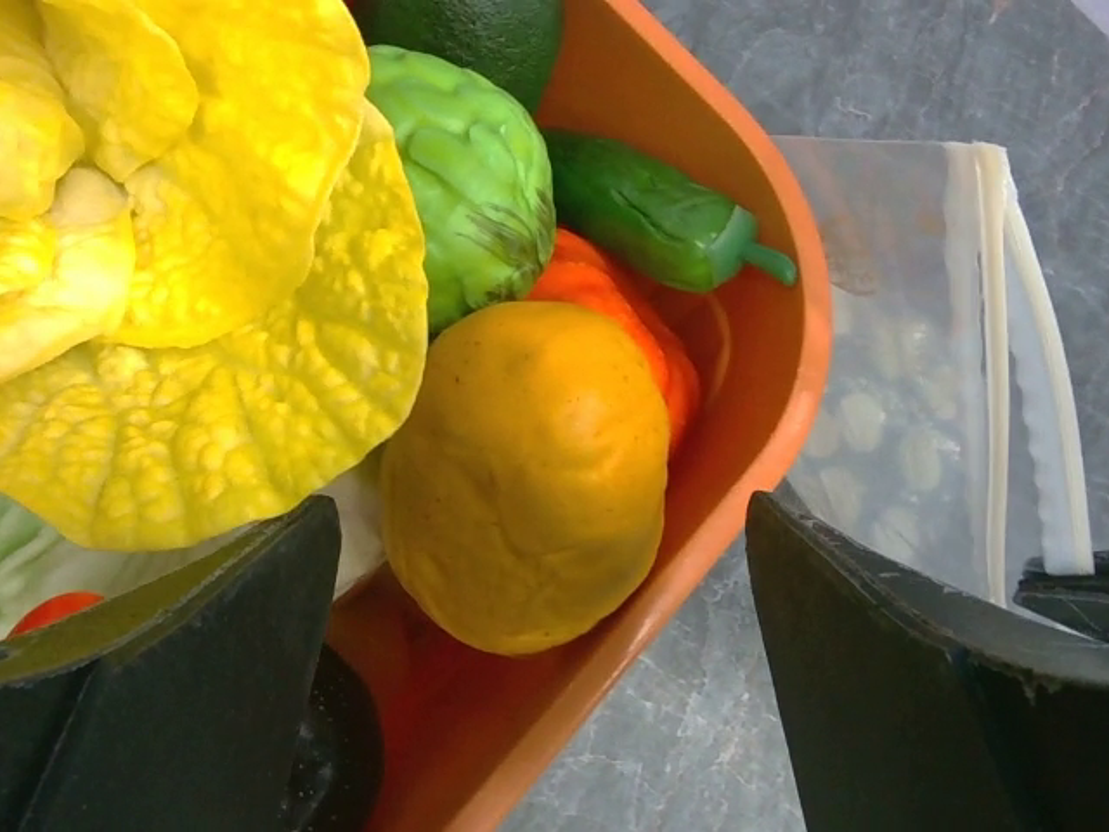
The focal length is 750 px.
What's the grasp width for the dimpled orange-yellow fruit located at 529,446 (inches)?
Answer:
2.3
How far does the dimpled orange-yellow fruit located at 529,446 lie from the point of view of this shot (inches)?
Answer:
5.3
